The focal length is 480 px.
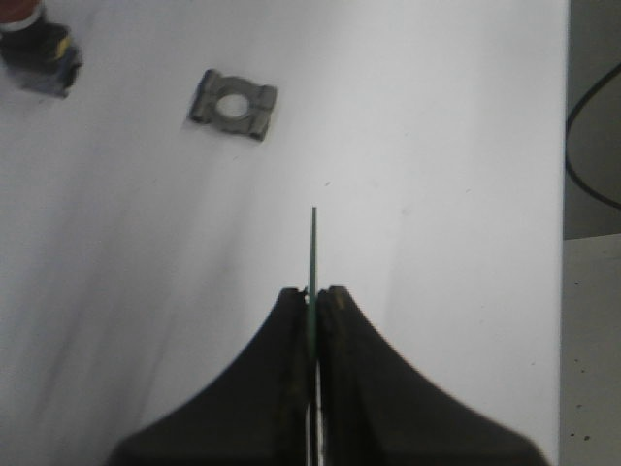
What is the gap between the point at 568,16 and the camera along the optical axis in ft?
1.297

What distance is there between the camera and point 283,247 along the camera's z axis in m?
0.295

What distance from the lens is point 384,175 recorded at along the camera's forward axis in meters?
0.322

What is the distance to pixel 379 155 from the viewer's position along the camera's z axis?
0.327m

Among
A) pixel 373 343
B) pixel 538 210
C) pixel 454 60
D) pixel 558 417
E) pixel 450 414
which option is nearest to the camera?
pixel 450 414

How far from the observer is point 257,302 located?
0.922 ft

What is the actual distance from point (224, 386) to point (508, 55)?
0.372 metres

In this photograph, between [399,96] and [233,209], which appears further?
[399,96]

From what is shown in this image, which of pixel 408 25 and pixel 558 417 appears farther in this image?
pixel 408 25

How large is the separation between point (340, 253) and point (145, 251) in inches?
4.60

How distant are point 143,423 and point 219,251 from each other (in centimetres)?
9.9

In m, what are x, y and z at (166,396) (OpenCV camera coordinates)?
(-0.077, 0.098, 0.257)

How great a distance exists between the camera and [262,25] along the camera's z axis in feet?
1.141

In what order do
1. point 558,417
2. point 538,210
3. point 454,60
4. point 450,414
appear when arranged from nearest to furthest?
point 450,414 → point 558,417 → point 538,210 → point 454,60

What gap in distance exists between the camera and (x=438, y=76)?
0.357 m

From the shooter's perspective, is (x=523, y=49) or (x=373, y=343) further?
(x=523, y=49)

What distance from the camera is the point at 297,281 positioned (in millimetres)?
289

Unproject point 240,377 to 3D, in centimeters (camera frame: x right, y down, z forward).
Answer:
(-1.1, 2.5, 7.5)

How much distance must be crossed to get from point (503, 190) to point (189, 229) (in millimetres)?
211

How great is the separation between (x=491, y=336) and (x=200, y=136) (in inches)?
8.74

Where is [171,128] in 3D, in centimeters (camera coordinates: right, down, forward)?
(-9.0, -5.4, 30.9)

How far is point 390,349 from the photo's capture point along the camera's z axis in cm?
8.4

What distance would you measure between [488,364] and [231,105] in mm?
231
